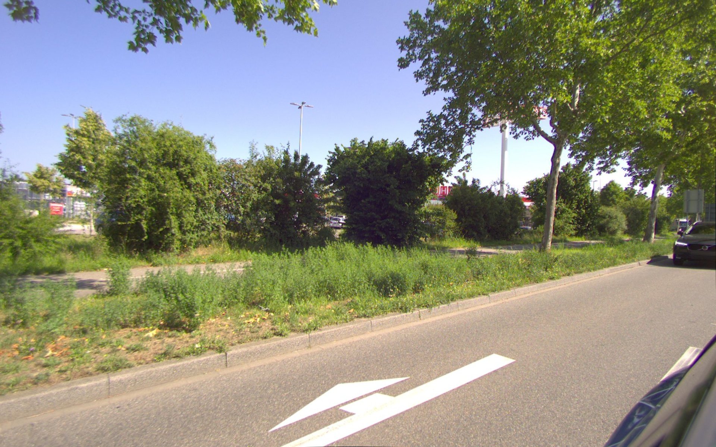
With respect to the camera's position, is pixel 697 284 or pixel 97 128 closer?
pixel 697 284

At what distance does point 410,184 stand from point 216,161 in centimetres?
997

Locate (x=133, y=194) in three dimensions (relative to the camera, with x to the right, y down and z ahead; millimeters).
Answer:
(-5695, -613, 9607)

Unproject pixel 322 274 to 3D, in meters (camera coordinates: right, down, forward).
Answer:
(-0.55, 0.96, 6.67)

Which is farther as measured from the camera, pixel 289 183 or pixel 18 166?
pixel 289 183

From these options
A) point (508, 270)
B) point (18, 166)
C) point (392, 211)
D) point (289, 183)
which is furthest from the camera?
point (392, 211)

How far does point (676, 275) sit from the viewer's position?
10.6 meters

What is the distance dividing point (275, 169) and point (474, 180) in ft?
48.6

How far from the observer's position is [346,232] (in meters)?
18.0

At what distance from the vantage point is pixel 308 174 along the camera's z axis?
1480 cm

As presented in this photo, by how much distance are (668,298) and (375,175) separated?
10.8 m

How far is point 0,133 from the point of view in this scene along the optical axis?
77.4 m

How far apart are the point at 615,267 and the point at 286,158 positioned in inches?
459

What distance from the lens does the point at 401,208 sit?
15851 mm

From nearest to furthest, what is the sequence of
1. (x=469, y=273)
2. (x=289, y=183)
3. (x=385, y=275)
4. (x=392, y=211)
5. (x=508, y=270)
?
(x=385, y=275)
(x=508, y=270)
(x=469, y=273)
(x=289, y=183)
(x=392, y=211)

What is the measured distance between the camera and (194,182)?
10871mm

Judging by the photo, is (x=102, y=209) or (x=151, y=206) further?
(x=102, y=209)

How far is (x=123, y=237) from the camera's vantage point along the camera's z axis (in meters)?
11.2

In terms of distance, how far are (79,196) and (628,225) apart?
159 feet

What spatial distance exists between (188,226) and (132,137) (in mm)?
3011

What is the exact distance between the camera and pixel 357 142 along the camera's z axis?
18610mm

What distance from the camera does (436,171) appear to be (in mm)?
17930

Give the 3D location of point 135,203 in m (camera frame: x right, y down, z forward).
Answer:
(-5.72, -0.41, 9.74)
